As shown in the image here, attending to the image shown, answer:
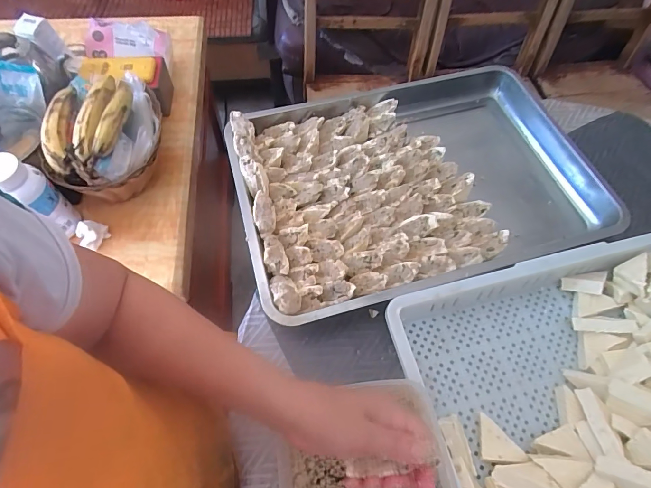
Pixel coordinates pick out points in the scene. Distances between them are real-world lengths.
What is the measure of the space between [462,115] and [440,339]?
41.8 centimetres

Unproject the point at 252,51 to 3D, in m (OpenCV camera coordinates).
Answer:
(-0.279, -0.730, 1.417)

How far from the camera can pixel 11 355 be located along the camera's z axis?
0.595ft

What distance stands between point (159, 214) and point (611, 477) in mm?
729

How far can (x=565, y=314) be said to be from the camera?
47.7cm

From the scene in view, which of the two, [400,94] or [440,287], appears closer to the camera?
[440,287]

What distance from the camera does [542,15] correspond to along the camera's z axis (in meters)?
1.162

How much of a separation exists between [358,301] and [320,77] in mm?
984

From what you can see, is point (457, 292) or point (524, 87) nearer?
point (457, 292)

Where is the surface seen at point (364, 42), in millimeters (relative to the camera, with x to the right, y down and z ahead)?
(123, -632, 1166)

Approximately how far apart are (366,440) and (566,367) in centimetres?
30.7

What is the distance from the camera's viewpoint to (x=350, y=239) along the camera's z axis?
499 mm

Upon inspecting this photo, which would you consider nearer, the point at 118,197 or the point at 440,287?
the point at 440,287

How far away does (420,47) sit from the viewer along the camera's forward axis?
118.4 centimetres

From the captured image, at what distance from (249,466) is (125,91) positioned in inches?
25.91

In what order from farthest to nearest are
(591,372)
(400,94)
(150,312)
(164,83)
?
(164,83) > (400,94) > (591,372) > (150,312)

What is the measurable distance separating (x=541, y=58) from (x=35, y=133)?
1.442 m

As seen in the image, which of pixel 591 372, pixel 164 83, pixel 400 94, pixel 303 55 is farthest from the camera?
pixel 303 55

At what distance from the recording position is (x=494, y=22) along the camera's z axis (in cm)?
116.9

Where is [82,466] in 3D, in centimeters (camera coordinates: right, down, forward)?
(-12.5, 11.4, 19.1)

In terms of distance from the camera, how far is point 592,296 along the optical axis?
1.549 feet

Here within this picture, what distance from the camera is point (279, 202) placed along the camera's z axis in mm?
526

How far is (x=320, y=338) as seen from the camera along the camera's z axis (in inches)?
18.01
